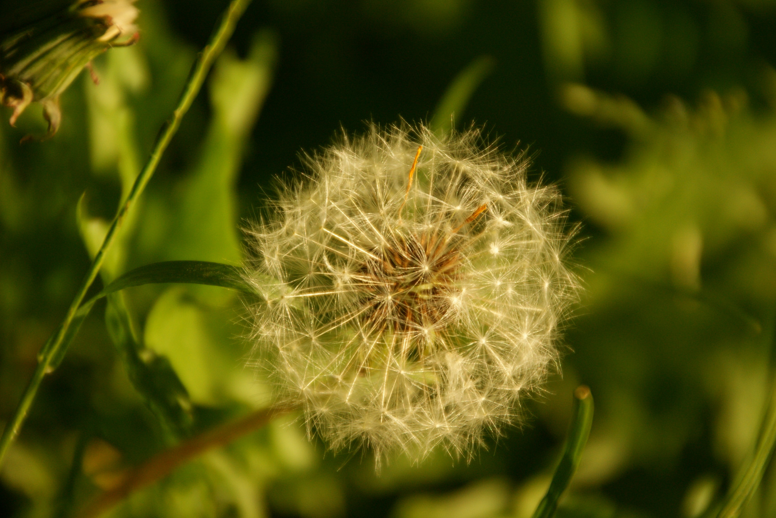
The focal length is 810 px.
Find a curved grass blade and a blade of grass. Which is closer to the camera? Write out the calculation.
Curved grass blade: at (152, 277), depth ≈ 9.4 cm
Blade of grass: at (460, 94), depth ≈ 13.6 cm
Depths: 9.4 < 13.6
Closer: curved grass blade
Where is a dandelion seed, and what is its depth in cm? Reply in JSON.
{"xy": [414, 289], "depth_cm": 10.2}
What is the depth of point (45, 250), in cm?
13.3
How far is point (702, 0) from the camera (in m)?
0.16
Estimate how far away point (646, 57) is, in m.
0.16
